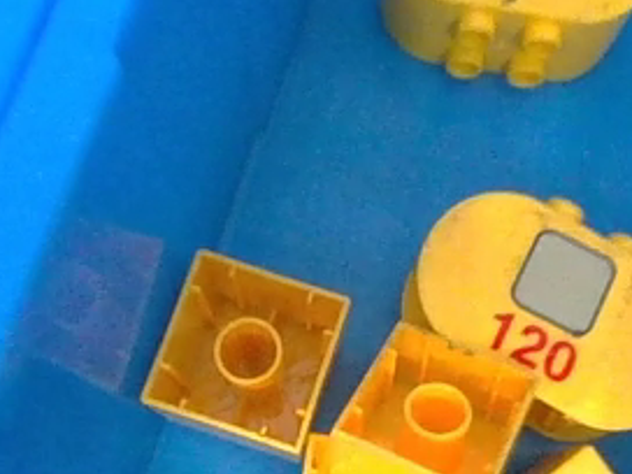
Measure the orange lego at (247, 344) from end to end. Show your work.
Real size ≈ 3.3 cm
Opposite edges: (219, 430), (271, 274)
Size in the image = sqrt((271 - 219)^2 + (430 - 274)^2) = 164 px
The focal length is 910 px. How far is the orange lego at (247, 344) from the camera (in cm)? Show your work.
Depth = focal length * real size / size in the image = 910 * 3.3 / 164 = 18.3 cm
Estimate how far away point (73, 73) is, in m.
0.12
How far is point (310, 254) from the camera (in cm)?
22.4
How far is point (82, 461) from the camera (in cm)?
15.3
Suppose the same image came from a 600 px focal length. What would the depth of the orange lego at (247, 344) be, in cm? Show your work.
Depth = focal length * real size / size in the image = 600 * 3.3 / 164 = 12.1 cm
